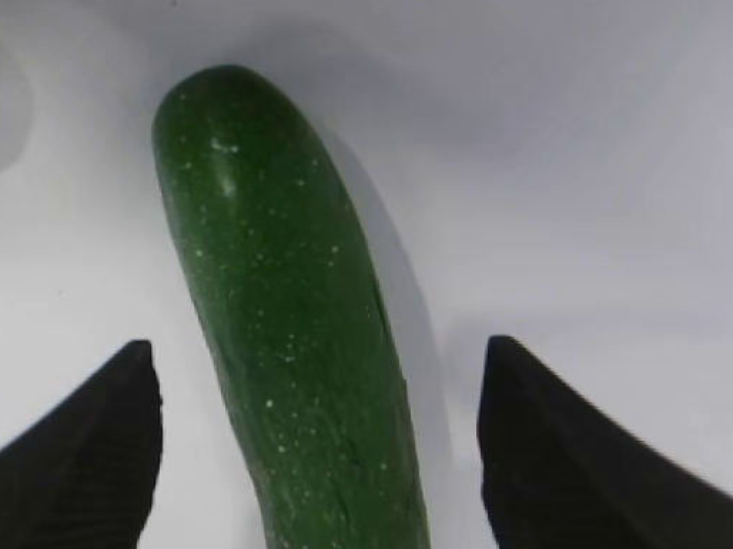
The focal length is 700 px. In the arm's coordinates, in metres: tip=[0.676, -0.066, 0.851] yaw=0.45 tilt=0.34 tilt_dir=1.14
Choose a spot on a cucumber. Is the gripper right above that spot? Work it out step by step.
Cucumber: pixel (294, 337)
Going straight down, the gripper lands at: (286, 339)
Offset right in the picture ≈ 0.001 m
Offset up in the picture ≈ 0.000 m
Picture right, in the arm's axes = (cos(yaw), sin(yaw)) = (cos(0.45), sin(0.45)) = (0.900, 0.435)
Picture up, in the arm's axes = (-sin(yaw), cos(yaw)) = (-0.435, 0.900)
Move = offset right · picture right + offset up · picture up = 0.001 · (0.900, 0.435) + 0.000 · (-0.435, 0.900) = (0.001, 0.000) m
Target = tip + move = (0.676, -0.066) + (0.001, 0.000) = (0.677, -0.066) m
Distance to move = √(0.001² + 0.000²) = 0.001 m
Lined up (within 0.02 m)? 0.001 < 0.02, so yes
